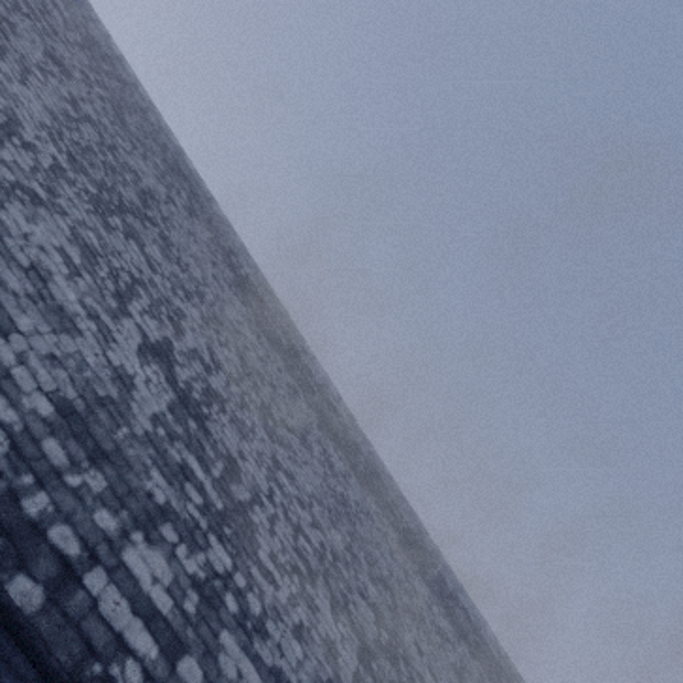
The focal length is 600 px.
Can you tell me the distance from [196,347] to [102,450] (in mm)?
3249

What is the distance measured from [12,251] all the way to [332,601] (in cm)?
664

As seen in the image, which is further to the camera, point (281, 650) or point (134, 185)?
point (134, 185)

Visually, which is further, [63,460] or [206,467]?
[206,467]

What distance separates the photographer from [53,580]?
228 inches

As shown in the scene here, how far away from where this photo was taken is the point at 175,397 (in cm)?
888

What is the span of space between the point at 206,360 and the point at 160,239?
2469 mm

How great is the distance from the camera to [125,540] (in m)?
6.70

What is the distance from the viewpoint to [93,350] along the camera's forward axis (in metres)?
7.90

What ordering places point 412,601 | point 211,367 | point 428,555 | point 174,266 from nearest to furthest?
point 211,367, point 174,266, point 412,601, point 428,555

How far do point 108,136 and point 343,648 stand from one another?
961 cm

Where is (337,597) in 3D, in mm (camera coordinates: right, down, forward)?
(-22, 4157, 9737)

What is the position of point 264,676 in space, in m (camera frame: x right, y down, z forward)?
(-0.89, 4.03, 7.31)

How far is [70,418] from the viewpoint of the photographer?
7015mm

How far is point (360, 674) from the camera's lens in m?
9.08

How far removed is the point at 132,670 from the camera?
593cm

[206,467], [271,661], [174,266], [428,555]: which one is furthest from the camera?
[428,555]

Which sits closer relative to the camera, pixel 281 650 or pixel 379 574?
pixel 281 650

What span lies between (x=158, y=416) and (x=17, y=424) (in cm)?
206

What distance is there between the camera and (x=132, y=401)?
26.3 feet

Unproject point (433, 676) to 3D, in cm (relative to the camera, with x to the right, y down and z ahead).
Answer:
(176, 630, 1102)

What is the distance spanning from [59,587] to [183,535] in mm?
1800

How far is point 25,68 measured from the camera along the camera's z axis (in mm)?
10226
